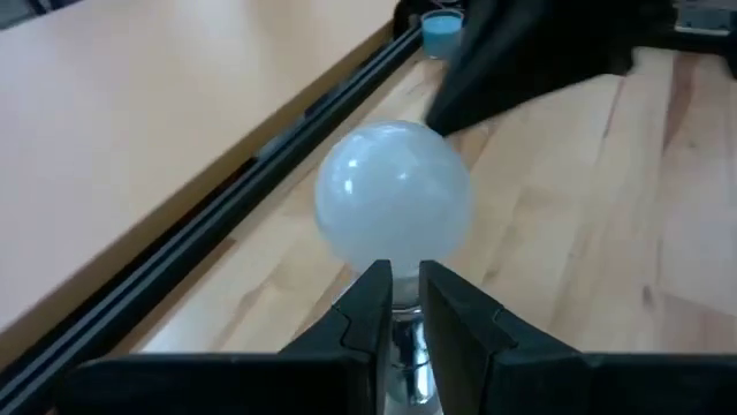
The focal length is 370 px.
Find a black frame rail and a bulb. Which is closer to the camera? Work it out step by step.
Black frame rail: at (106, 317), depth: about 24.3 cm
Bulb: at (393, 186), depth: about 11.9 cm
Compare the depths: 11.9 < 24.3
Answer: bulb
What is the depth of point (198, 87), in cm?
48.0
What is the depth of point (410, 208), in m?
0.120
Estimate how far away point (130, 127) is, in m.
0.427
